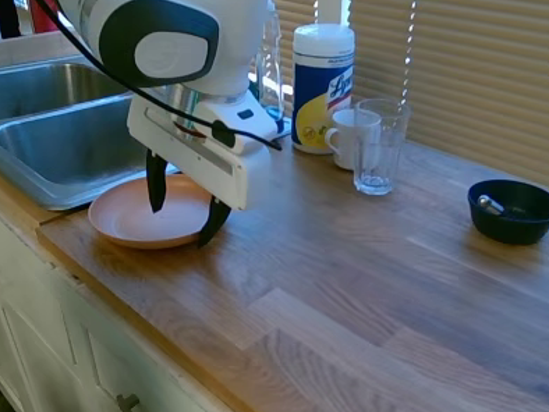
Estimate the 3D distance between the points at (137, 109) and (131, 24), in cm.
20.9
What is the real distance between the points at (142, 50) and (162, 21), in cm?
3.0
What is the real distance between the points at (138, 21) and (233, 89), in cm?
13.2
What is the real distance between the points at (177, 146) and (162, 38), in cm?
18.3
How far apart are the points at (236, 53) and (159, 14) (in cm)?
9.5
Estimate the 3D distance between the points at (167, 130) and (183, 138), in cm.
2.3
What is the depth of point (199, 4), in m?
0.49
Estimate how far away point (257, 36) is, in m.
0.54
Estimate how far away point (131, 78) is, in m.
0.49
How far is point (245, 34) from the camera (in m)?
0.53
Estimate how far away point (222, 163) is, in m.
0.61
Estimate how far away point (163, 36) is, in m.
0.47
